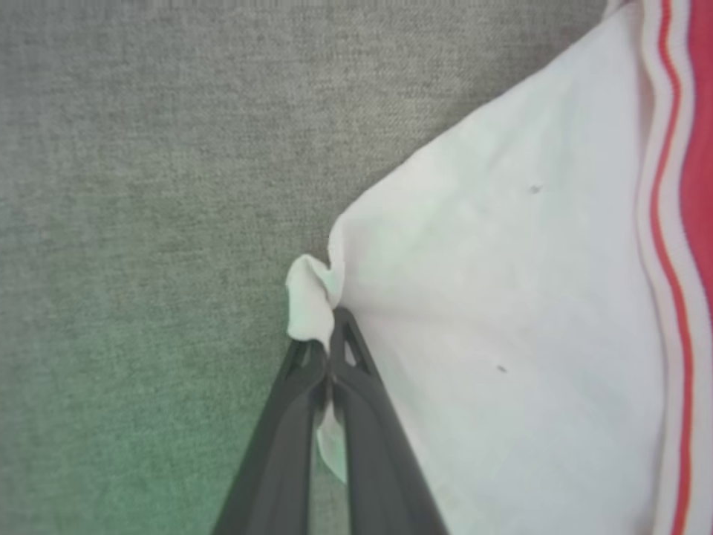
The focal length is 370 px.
Estimate depth: pixel <189, 486>. Use m.
Approx. 0.091 meters
Identify the one closer to the camera: pixel <195, 472> or pixel <295, 487>.
Pixel <295, 487>
If I'm looking through this camera, how far away is pixel <96, 221> (m)?
Approx. 0.083 meters
Is it pixel <294, 438> or pixel <419, 298> that's farther from the camera?
Pixel <419, 298>
please estimate depth for pixel <277, 186>
Use m.
Approx. 0.090 meters
For the log: distance between pixel <419, 298> and pixel <277, 186> (m)?
Approx. 0.047 meters
Judging from the image, how far is pixel <195, 472> from pixel <96, 221> (m)?
Approx. 0.067 meters
